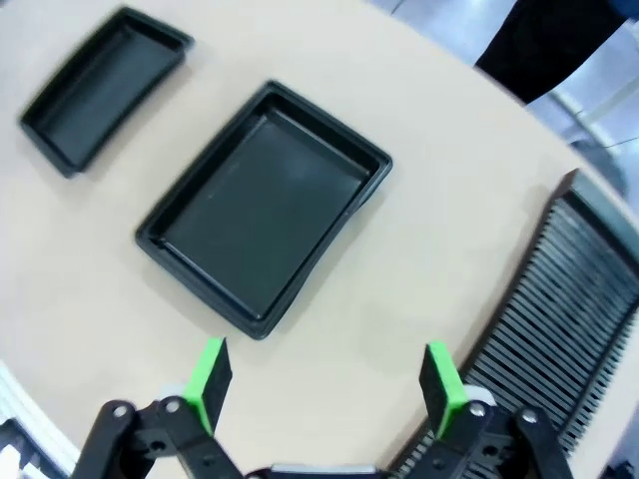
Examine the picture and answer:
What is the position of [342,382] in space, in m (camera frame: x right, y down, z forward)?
(0.020, 0.116, 0.294)

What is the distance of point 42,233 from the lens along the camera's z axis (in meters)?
0.296

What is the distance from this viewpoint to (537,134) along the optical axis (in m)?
0.346

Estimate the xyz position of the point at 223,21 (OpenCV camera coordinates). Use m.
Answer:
(-0.112, -0.262, 0.345)

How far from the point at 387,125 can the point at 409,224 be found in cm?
10.1

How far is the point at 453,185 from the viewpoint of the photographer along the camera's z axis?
32.8 centimetres

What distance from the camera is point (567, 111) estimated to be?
136.9 centimetres

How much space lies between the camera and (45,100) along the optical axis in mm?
300

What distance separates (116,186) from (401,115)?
29.2 cm

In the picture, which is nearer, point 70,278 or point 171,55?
point 70,278

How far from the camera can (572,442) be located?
27.0 centimetres

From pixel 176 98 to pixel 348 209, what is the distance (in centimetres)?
21.4

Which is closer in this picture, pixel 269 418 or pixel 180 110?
pixel 269 418

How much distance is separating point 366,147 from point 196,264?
180 millimetres

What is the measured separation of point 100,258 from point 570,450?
519mm

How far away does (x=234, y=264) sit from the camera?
303mm

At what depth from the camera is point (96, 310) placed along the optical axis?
0.950 feet

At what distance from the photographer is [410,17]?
142.3cm

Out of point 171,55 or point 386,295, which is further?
point 171,55

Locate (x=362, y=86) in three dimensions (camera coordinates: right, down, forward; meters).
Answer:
(0.044, -0.166, 0.339)

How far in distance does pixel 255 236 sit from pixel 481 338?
22.5cm
